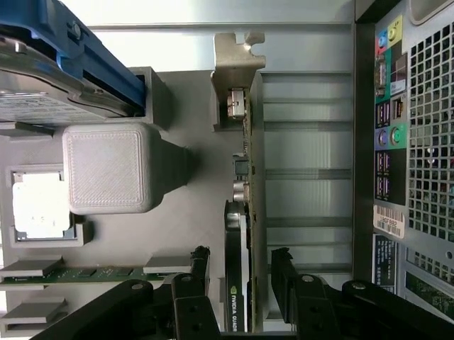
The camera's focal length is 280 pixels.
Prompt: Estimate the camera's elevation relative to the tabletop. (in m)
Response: 0.229 meters.

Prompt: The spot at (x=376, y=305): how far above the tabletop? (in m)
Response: 0.144 meters.

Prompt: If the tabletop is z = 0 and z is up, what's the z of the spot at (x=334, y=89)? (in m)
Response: 0.000 meters.

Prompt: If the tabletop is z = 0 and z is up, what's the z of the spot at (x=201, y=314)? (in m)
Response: 0.150 meters.

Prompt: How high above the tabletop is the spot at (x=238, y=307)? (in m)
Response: 0.075 meters.

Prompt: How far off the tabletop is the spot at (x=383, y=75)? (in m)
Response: 0.033 meters.

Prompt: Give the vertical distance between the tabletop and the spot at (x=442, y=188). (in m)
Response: 0.085 meters.

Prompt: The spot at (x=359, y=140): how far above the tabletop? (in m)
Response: 0.019 meters.

